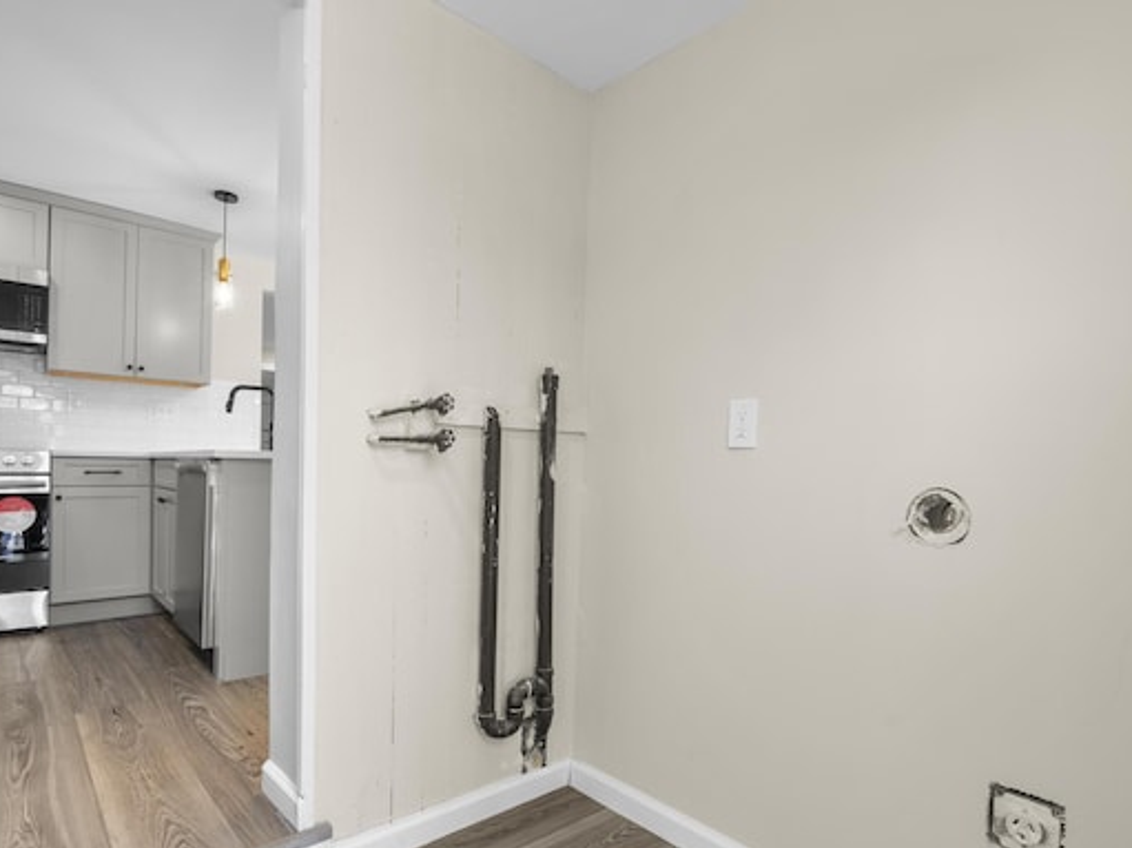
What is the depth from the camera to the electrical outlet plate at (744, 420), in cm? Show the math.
Opposite edges: (744, 397), (742, 449)
Real size parallel to the image plane ≈ 13.5 cm
Size in pixels = √((744 − 742)² + (449 − 397)²) = 52 px
Focal length ≈ 620 px
Depth = focal length × real size / size in pixels = 620 × 13.5 / 52 = 161.0 cm
